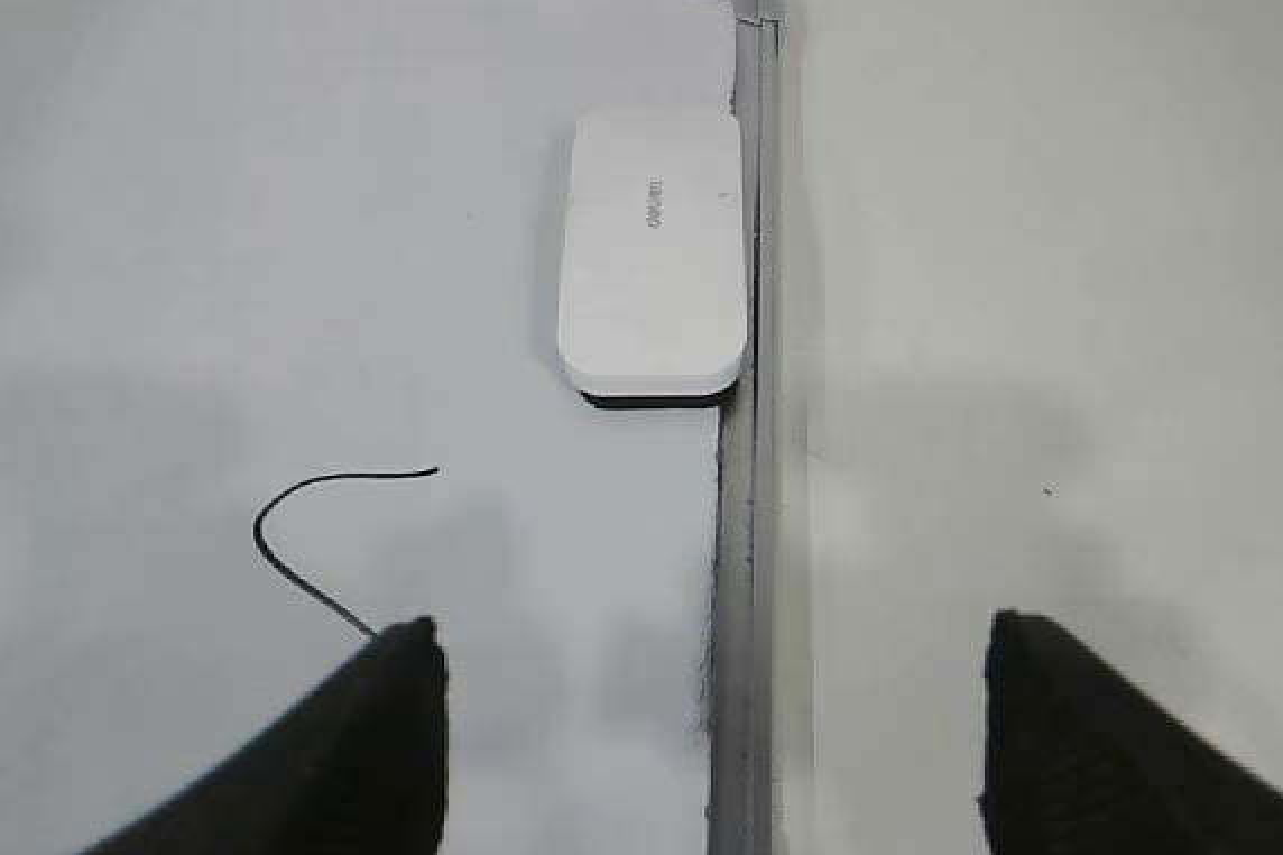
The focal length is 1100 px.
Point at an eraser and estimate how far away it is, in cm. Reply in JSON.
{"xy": [656, 279], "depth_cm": 35.9}
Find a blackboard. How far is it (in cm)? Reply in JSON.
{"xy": [337, 230], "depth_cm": 41.0}
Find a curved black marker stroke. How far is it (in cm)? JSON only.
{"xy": [259, 523], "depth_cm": 33.6}
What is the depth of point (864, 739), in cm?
30.6
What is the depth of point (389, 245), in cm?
40.6
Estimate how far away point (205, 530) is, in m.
0.334
